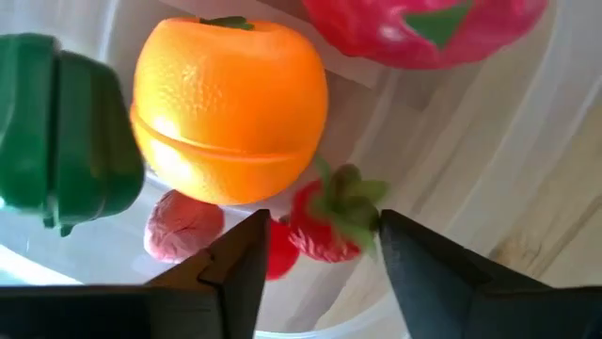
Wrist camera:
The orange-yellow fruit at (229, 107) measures 5.0 centimeters across.
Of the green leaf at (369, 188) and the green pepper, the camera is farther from the green leaf.
